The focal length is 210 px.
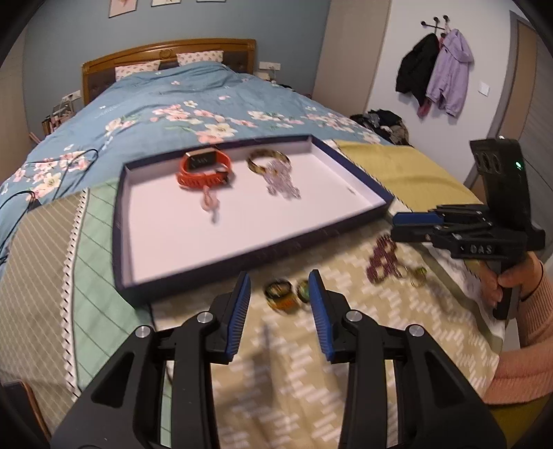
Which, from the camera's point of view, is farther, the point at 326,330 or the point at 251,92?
the point at 251,92

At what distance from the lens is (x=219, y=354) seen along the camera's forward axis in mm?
64

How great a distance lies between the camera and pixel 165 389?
9.0 cm

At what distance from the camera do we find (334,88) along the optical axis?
6.623 feet

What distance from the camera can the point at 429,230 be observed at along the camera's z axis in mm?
163

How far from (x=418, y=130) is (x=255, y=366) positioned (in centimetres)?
191.6

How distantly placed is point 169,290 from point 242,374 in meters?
0.079

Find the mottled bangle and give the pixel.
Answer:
(268,161)

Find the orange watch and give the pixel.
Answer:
(204, 169)

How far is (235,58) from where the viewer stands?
161.8 cm

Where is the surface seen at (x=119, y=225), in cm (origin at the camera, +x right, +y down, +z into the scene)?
(-14.5, 0.3, 15.4)

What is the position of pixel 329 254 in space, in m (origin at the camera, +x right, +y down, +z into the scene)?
(0.049, 0.031, 0.201)

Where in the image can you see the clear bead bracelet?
(282, 185)

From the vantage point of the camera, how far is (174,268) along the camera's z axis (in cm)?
16.2

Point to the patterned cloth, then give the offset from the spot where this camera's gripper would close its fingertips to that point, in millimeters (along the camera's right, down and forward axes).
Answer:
(311,363), offset (23, 64, -6)

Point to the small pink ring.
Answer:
(209, 204)

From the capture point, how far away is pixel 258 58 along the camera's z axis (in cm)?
180.6

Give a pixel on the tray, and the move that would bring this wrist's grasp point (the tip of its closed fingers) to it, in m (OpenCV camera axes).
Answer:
[349, 176], offset (0.104, -0.102, 0.166)

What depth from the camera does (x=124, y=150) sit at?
0.385 metres

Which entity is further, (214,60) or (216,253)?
(214,60)

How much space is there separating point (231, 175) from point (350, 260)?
0.179 m

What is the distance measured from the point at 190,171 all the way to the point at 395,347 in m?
0.282

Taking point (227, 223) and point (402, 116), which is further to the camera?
point (402, 116)
